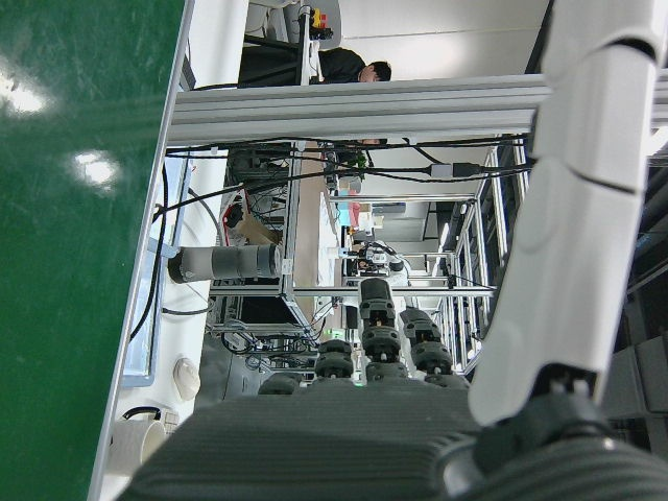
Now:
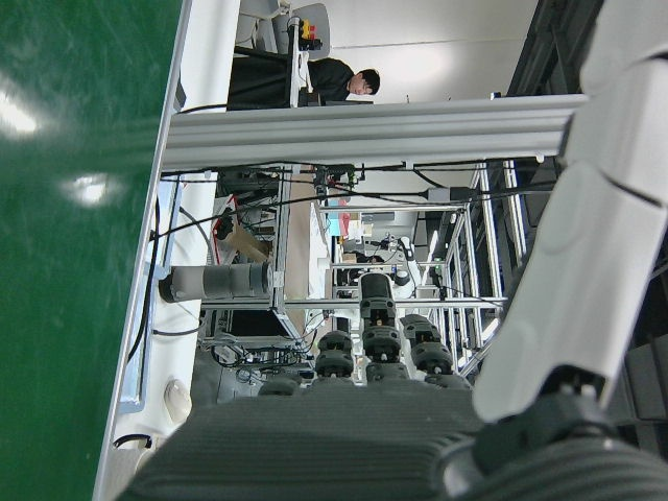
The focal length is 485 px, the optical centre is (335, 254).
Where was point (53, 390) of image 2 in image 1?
[65, 334]
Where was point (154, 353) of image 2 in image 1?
[164, 331]
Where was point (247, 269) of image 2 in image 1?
[255, 251]
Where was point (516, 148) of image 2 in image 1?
[519, 125]
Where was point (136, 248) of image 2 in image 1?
[144, 211]
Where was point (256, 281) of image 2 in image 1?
[263, 262]
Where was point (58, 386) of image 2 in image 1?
[70, 331]
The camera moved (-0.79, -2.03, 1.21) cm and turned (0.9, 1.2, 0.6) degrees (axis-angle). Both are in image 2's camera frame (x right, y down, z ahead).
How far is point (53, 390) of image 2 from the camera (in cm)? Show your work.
Same point in image 1: (65, 334)
Lens distortion: small
With the camera's turn undone = (65, 334) rotated by (-0.9, -1.2, -0.6) degrees = (52, 346)
Parallax in y = 346 − 390 = -44 px
Pixels from centre = 346 − 254 = 92 px
Depth = (focal length × move down − pixels from centre × move ahead) / parallax = (485 × (-2.03) − 92 × 1.21) / (-44) = (-984.55 − 111.32) / (-44) = -1095.87 / (-44) = 24.9 cm
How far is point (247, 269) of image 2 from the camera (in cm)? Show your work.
Same point in image 1: (255, 251)
Lens distortion: small
With the camera's turn undone = (255, 251) rotated by (-0.9, -1.2, -0.6) degrees = (245, 260)
Parallax in y = 260 − 269 = -9 px, too small to triangulate
Estimated depth ≈ 100.7 cm
